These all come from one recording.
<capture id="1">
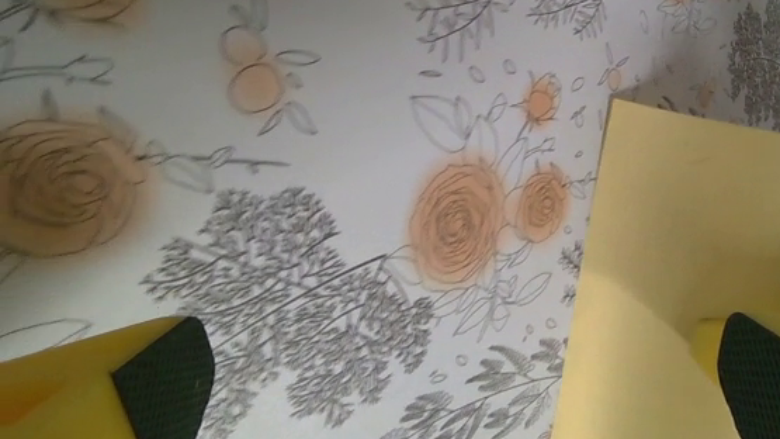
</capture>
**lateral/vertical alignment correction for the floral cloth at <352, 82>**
29 millimeters left, then 22 millimeters up

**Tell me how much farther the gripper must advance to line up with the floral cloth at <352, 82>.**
approximately 67 millimeters

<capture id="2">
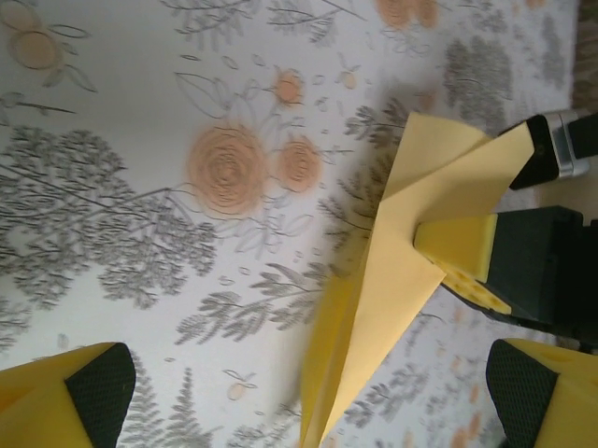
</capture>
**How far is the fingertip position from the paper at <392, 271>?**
approximately 107 millimeters

